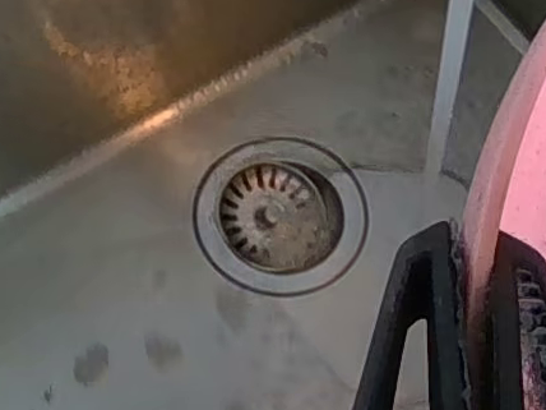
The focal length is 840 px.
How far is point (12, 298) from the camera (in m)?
0.529
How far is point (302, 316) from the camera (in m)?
0.549
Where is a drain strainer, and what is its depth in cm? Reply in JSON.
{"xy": [282, 196], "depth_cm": 57.9}
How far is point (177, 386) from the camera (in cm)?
52.3
